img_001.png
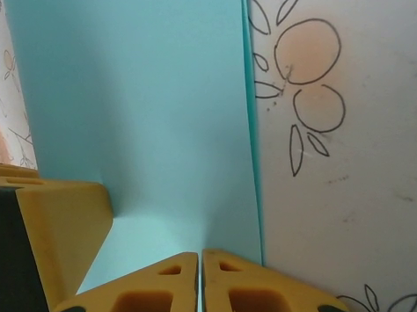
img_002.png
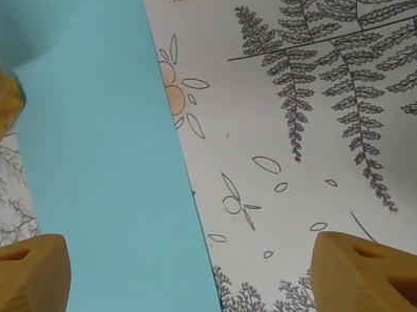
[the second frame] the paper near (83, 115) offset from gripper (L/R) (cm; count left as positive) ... +5
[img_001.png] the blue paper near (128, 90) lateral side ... left
